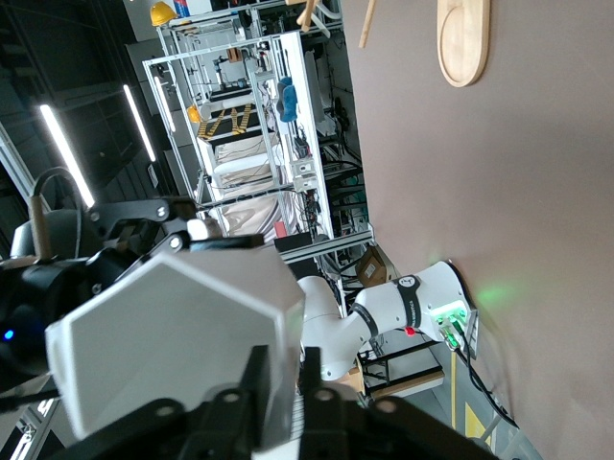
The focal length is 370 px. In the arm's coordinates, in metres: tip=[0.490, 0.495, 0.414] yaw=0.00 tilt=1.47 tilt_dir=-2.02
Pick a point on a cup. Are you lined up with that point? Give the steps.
Cup: pixel (172, 326)
Spot straight below the gripper: (284, 366)
Error right in the image ≈ -0.027 m
Error up in the image ≈ 0.011 m
Image right, in the arm's axes = (cos(yaw), sin(yaw)) = (cos(0.00), sin(0.00)) = (1.000, 0.000)
Image up, in the arm's axes = (-sin(yaw), cos(yaw)) = (0.000, 1.000)
Move = error right × image right + error up × image up = -0.027 × (1.000, 0.000) + 0.011 × (0.000, 1.000) = (-0.027, 0.011) m
Target = tip + move = (0.490, 0.495) + (-0.027, 0.011) = (0.463, 0.506) m
Length of the move = √((-0.027)² + 0.011²) = 0.029 m
Lined up (within 0.02 m)? 0.029 ≥ 0.02, so no
